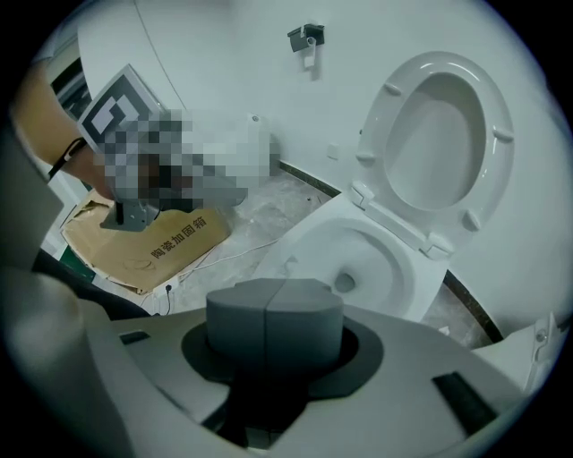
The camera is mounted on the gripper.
closer to camera (pixel 169,243 vs pixel 336,199) ... Pixel 336,199.
farther object (pixel 339,250 | pixel 249,275) ... Pixel 249,275.
measured depth of pixel 390,139 ... 22.8 cm.
pixel 169,309 camera range ... 54.2 cm.
nearer of pixel 288,270 and the bowl near 358,258 ... Pixel 288,270.
pixel 249,275 distance from pixel 169,309 ... 51.2 cm.
